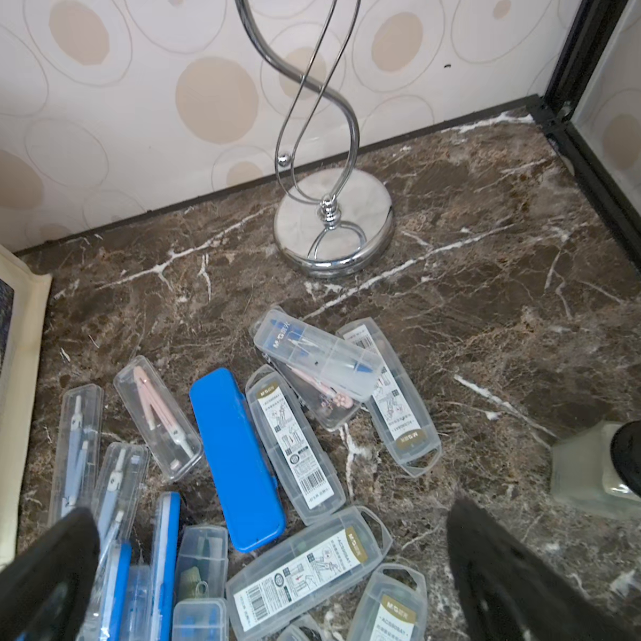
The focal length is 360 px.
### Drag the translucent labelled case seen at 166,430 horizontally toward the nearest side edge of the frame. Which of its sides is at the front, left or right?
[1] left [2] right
1

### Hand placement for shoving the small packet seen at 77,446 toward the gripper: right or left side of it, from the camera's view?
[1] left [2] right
1

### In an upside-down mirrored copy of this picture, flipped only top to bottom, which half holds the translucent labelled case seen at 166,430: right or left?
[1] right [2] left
2

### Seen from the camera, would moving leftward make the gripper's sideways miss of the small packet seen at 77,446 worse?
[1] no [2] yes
1

